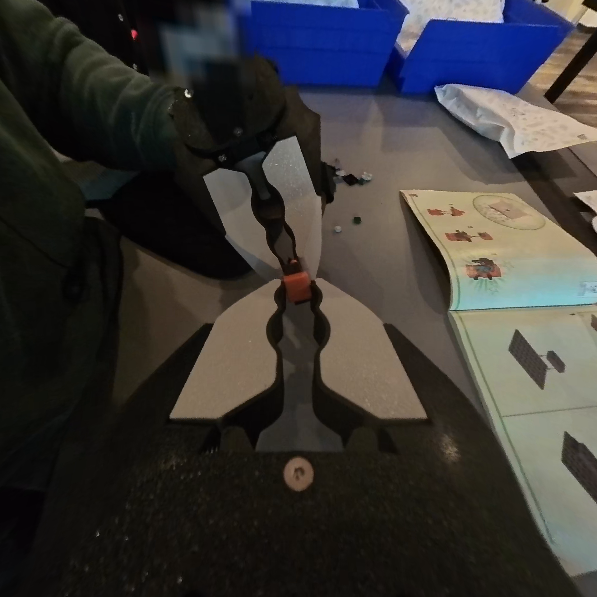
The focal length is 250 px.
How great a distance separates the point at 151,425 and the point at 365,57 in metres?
0.61

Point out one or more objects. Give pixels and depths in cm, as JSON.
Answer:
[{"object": "open instruction booklet", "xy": [516, 290], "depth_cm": 26.0}]

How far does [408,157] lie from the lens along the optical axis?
0.39 m

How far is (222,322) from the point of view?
9.6cm

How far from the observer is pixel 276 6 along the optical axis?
36.4 centimetres

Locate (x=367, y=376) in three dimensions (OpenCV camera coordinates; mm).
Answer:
(21, 23, 75)

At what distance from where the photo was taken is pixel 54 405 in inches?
6.51

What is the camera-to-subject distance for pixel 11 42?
0.710 ft

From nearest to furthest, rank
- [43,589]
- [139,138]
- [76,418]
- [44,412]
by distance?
[43,589]
[44,412]
[76,418]
[139,138]

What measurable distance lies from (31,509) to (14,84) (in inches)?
13.74

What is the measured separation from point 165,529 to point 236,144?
0.585ft

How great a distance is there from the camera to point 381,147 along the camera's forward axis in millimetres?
394

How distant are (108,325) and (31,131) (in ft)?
0.52

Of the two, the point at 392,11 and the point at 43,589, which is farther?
the point at 392,11

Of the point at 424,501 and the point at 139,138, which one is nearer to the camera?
the point at 424,501

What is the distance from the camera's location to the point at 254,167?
180mm

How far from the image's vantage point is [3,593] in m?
0.15

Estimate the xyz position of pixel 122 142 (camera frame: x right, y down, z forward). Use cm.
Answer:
(-18.1, -16.1, 25.8)
